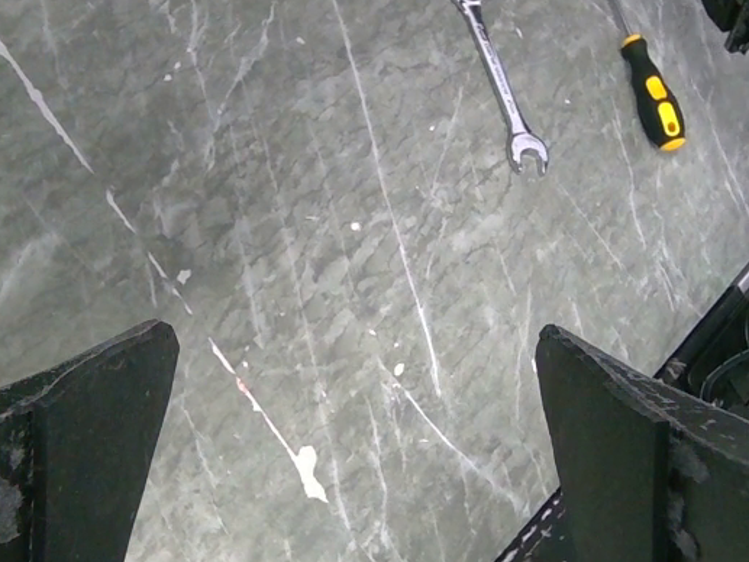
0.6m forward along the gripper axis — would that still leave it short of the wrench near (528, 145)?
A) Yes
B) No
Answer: B)
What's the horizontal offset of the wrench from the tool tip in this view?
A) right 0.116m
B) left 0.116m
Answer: A)
